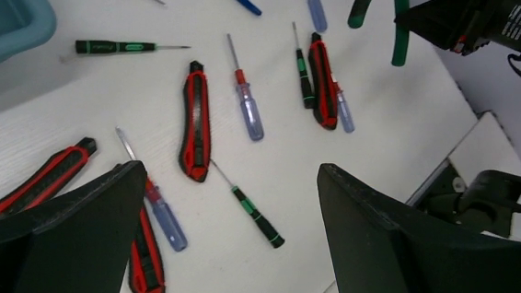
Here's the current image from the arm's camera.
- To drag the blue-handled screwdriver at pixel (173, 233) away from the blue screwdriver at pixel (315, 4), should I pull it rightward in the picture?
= no
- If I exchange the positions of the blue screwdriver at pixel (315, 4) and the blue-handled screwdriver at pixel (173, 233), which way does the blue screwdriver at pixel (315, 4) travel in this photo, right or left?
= left
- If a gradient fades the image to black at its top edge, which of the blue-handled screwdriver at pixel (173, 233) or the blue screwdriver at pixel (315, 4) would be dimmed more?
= the blue screwdriver
